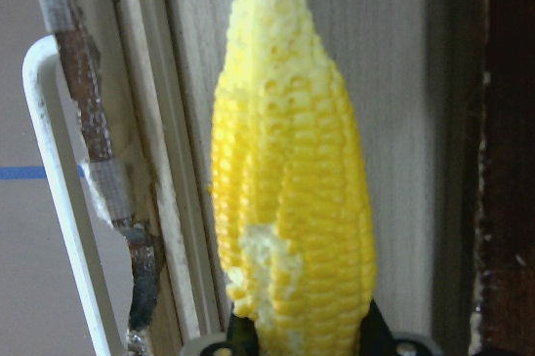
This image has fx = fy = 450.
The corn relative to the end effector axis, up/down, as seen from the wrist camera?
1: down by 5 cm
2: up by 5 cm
2

